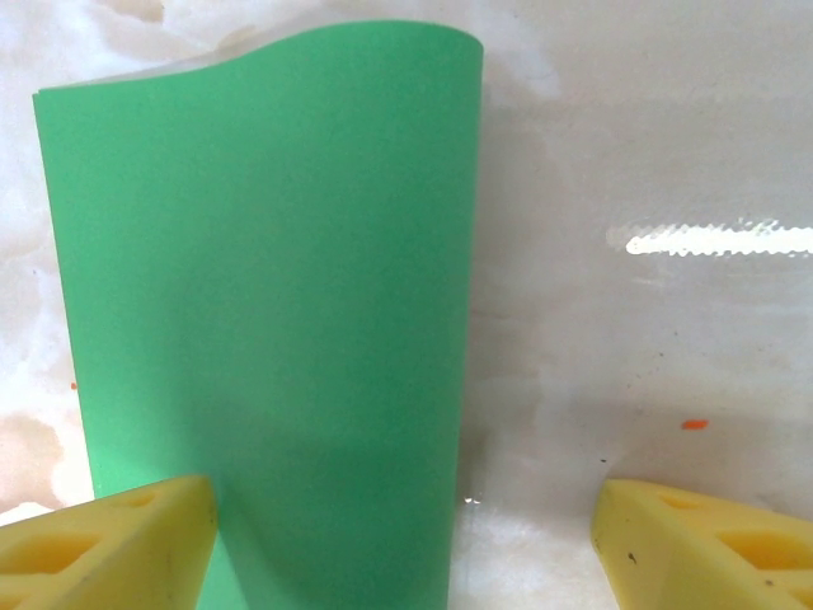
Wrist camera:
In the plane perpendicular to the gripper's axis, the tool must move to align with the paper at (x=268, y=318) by 1.0 inches to the left and 1.3 inches up.
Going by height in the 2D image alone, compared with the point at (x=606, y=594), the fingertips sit higher.
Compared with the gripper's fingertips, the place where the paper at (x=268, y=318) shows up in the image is higher.
